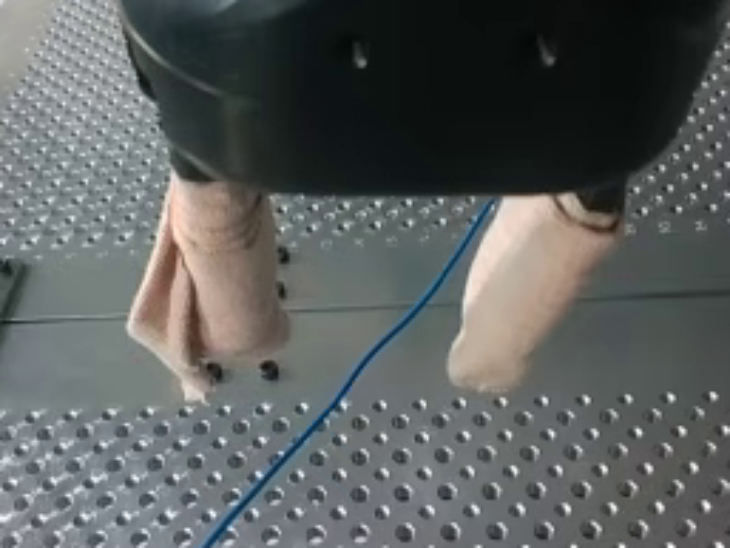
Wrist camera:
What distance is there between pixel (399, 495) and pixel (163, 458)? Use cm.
The vector from pixel (399, 495) to pixel (163, 458) has a length of 11.6 cm.
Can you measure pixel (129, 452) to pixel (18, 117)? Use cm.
From pixel (129, 452) to pixel (18, 117) it is 34.1 cm.
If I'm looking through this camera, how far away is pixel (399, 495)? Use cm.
Relative to the camera, pixel (399, 495) sits at a depth of 40.3 cm.
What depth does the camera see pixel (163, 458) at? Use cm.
The camera's distance to pixel (163, 458) comes out to 41.9 cm.
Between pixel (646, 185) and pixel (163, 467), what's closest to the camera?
Looking at pixel (646, 185) and pixel (163, 467), the camera sits closer to pixel (163, 467).
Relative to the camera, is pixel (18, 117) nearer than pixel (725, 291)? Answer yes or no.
no
